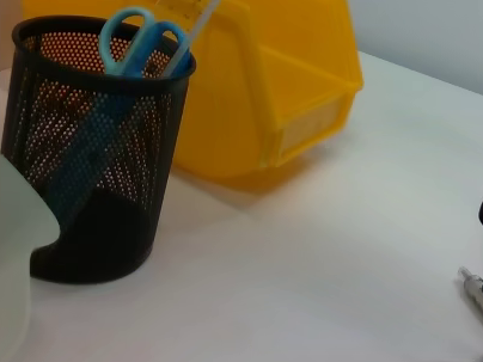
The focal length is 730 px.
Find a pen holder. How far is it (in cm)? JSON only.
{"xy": [90, 135], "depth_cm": 31.7}
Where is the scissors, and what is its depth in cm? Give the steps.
Pixel: (151, 31)
Endpoints: (103, 60), (167, 21)
Apparent size = sqrt((167 - 103)^2 + (60 - 21)^2) = 75 px
Real size: about 3.9 cm
Distance = focal length * real size / apparent size = 730 * 3.9 / 75 = 38.0 cm
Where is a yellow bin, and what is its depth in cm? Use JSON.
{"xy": [286, 13], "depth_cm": 54.4}
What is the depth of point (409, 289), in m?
0.41
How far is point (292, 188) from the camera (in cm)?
48.9
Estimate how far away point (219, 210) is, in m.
0.43
